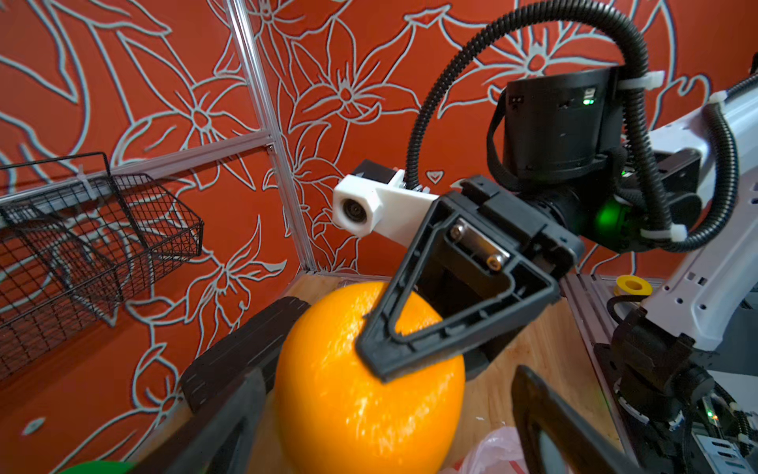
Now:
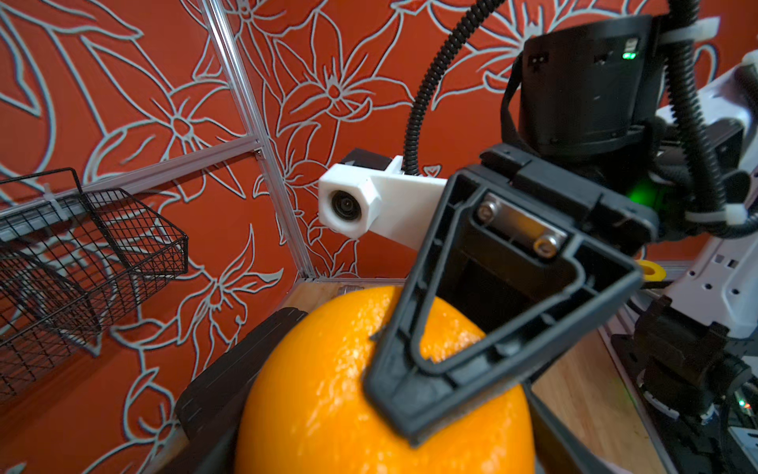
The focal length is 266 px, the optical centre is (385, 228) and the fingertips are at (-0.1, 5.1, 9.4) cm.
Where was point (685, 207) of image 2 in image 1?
[640, 225]
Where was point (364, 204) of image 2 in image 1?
[369, 211]
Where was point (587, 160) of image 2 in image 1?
[560, 183]
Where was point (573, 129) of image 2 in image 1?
[544, 159]
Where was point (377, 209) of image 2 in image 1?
[379, 215]
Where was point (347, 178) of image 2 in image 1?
[356, 189]
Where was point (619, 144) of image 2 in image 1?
[584, 171]
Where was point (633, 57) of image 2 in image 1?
[591, 102]
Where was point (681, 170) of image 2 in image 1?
[638, 194]
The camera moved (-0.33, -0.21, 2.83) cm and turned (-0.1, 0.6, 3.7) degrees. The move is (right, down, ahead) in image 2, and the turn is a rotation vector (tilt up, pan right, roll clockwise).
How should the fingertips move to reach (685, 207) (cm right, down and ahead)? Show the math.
Same point in image 1: (640, 225)
Lens distortion: small
Corrected for the turn = (640, 225) rotated by (0.1, -0.6, -3.7) degrees = (634, 208)
Disparity in x = 634 − 685 = -51 px
Pixels from centre = 634 − 385 = 249 px
Depth = (focal length × move right − pixels from centre × move ahead) ÷ disparity = (266 × (-0.33) − 249 × 2.83) ÷ (-51) = (-87.78 − 704.67) ÷ (-51) = -792.45 ÷ (-51) = 15.5 cm
Right of the camera = (x − centre x) × depth ÷ focal length = (685 − 385) × 15.5 ÷ 266 = 17.5 cm
Down from the camera = (y − centre y) × depth ÷ focal length = (207 − 228) × 15.5 ÷ 266 = -1.2 cm
From the fingertips = (right, down, depth) − fingertips = (17.5, -1.2, 15.5) − (-0.1, 5.1, 9.4) = (17.6, -6.3, 6.1) cm
Between the fingers? no
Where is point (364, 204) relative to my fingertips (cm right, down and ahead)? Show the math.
Same point in image 1: (369, 211)
Lens distortion: small
Corrected for the turn = (369, 211) rotated by (0.1, -0.6, -3.7) degrees = (365, 212)
Disparity in y = 212 − 204 = 8 px, too small to triangulate
Depth by eye ≈ 14.4 cm
Right of the camera = (x − centre x) × depth ÷ focal length = (364 − 385) × 14.4 ÷ 266 = -1.1 cm
Down from the camera = (y − centre y) × depth ÷ focal length = (204 − 228) × 14.4 ÷ 266 = -1.3 cm
From the fingertips = (right, down, depth) − fingertips = (-1.1, -1.3, 14.4) − (-0.1, 5.1, 9.4) = (-1.0, -6.4, 5.0) cm
Between the fingers? no
